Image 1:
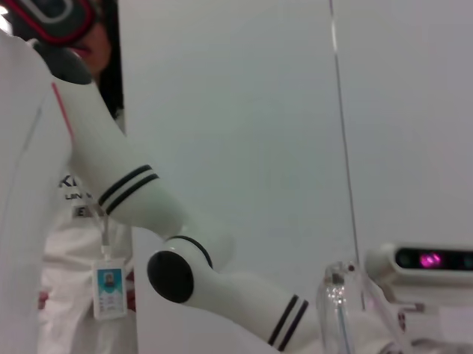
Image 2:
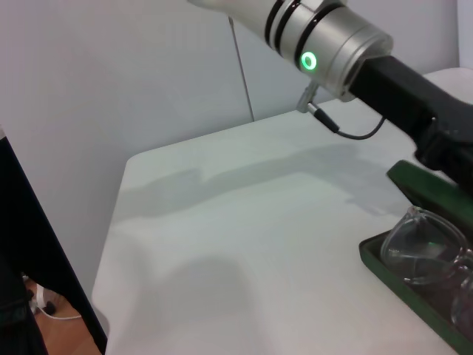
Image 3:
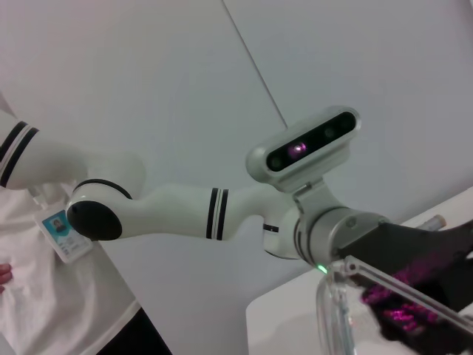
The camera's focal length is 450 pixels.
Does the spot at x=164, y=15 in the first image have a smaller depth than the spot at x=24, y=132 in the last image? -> no
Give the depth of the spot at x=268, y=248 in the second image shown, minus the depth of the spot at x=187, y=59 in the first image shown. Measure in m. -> -0.373 meters
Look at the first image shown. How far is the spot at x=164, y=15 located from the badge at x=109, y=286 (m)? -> around 0.501 meters
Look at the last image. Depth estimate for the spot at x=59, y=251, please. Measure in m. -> around 0.796 meters
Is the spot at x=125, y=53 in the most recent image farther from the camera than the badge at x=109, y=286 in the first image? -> no
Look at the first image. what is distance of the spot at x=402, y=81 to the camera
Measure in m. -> around 0.762 meters
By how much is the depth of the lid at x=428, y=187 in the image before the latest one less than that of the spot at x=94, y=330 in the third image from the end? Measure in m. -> 0.457 meters
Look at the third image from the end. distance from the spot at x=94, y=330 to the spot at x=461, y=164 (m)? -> around 0.680 meters
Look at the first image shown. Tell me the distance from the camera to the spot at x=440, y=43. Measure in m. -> around 0.765 meters
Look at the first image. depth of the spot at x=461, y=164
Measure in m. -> around 0.743 meters
